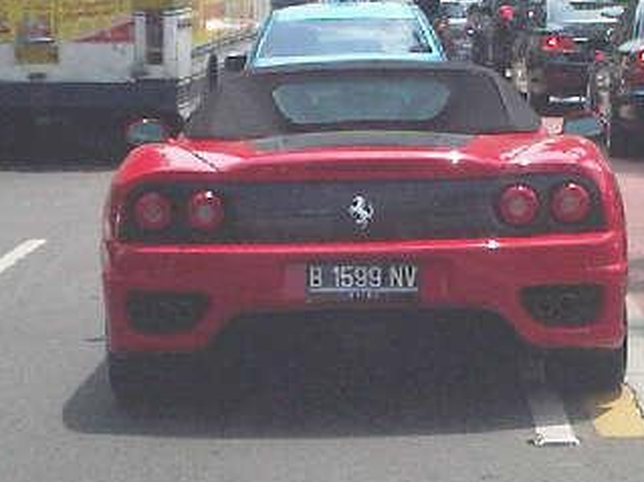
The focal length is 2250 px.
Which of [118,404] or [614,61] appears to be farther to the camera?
[614,61]

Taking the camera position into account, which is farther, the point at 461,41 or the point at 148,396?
the point at 461,41

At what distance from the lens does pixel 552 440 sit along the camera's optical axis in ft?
26.2

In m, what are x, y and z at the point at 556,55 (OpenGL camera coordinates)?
(2.82, 2.24, -27.15)

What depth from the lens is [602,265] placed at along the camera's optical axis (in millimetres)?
8385

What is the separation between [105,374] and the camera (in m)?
9.68

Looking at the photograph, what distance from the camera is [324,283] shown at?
26.9 feet

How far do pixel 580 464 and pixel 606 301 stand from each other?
3.35 ft

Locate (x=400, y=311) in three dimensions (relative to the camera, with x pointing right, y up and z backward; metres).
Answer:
(0.29, -0.26, -8.23)

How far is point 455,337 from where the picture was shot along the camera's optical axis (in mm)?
8391

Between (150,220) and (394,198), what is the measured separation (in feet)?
2.99

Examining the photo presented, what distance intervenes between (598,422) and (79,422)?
1955mm

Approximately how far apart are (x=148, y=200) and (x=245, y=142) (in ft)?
2.22

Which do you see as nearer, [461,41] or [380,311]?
[380,311]

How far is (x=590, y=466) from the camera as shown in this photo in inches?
298

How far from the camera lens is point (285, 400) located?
8.97 meters

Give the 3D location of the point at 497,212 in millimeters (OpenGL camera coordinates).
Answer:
(648, 104, -8316)

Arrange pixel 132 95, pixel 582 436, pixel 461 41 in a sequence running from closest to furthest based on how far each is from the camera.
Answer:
1. pixel 582 436
2. pixel 132 95
3. pixel 461 41

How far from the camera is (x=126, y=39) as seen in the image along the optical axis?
20.9 meters

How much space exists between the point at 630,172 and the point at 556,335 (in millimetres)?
11637

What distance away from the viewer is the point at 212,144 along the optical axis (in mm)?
8899

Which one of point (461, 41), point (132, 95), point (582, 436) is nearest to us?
point (582, 436)

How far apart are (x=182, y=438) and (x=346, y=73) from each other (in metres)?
2.02
